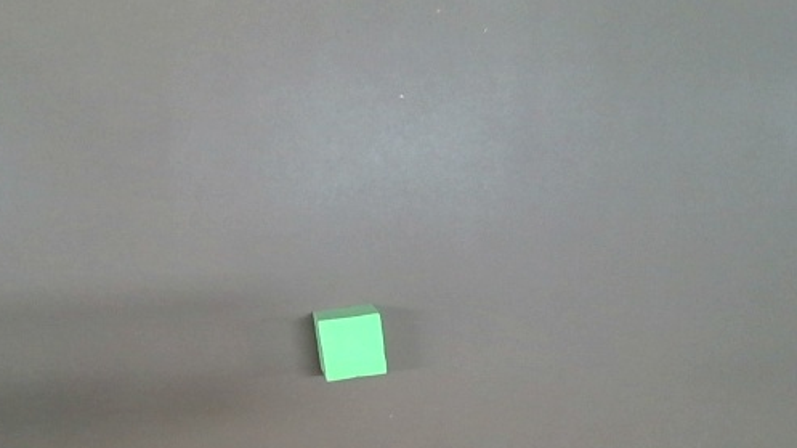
For the green cube located at x=351, y=346, the width is 2.4 inches.
The camera sees the green cube located at x=351, y=346 at a depth of 23.0 inches.
